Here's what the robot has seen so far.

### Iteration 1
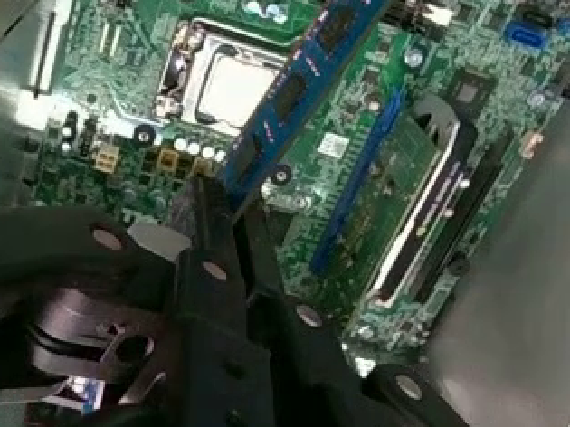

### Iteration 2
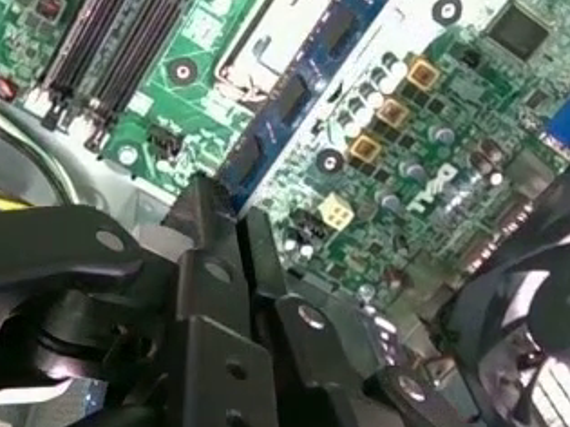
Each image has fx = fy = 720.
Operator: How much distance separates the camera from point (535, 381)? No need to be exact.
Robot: Roughly 10 inches.
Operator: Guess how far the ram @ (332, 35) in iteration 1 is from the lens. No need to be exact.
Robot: Roughly 6 inches from the viewpoint.
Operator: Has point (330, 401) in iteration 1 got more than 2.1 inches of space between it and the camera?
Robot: yes
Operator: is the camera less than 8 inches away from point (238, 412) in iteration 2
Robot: yes
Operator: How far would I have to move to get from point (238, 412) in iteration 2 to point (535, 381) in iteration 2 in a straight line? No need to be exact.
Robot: The distance is about 8 inches.
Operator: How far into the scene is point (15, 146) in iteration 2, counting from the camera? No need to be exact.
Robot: Its depth is about 12 inches.
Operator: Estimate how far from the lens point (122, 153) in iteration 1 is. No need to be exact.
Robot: I'd say 14 inches.
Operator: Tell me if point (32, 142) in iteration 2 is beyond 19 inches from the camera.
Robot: no
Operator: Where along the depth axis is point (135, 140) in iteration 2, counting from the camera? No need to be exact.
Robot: 12 inches or so.
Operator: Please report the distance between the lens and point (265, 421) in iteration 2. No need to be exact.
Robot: It's roughly 3 inches from the lens.
